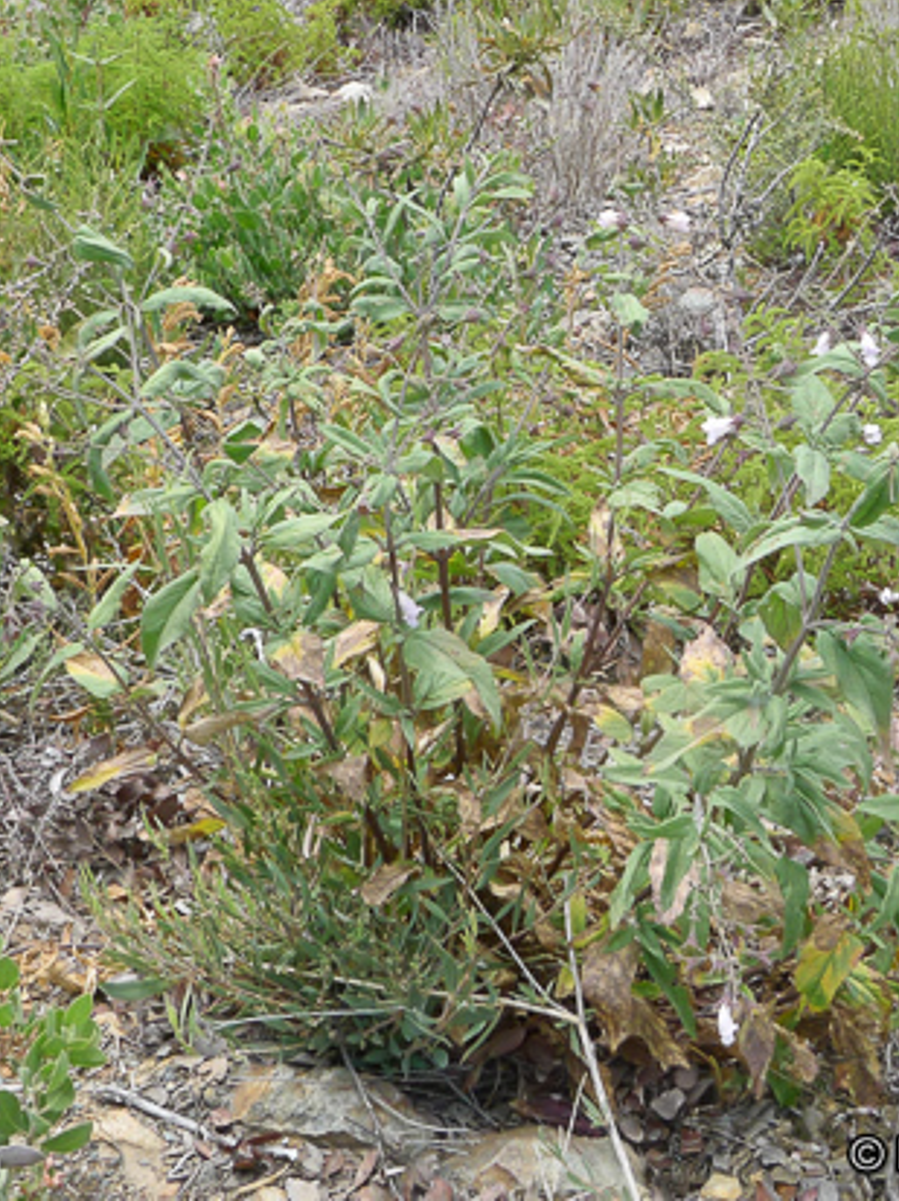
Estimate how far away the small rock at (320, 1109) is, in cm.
202.1
